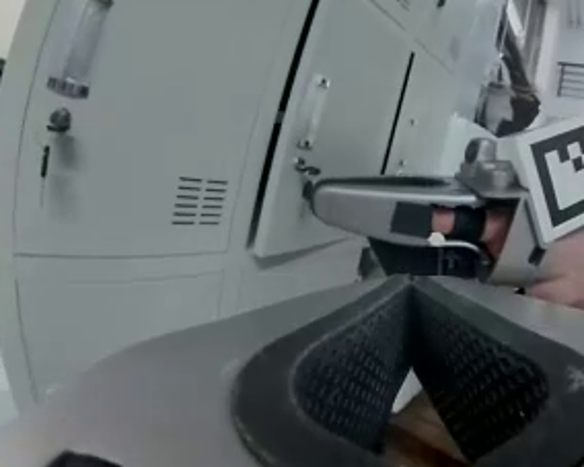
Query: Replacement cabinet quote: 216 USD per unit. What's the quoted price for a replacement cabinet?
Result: The quote is 216 USD per unit.
Query: Which one is closer up, the lockers near (169, 75) or the spot at (362, 21)?
Result: The lockers near (169, 75)
Query: From the camera, how far is the spot at (496, 118) (m)?
Result: ~1.378 m
Query: Please give distance of the spot at (362, 21) from the lockers near (169, 75). Answer in m.
Result: ~0.320 m
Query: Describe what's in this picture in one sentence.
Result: A wrist-camera view shows a dark gripper in front of pale grey metal cabinets, with another gripper-like device and a black-and-white marker on the right.
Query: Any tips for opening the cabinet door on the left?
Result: Make sure it's unlocked, then grip the handle near the top and pull gently, keeping clear of the key hanging from the lock.
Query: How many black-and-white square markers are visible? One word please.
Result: One
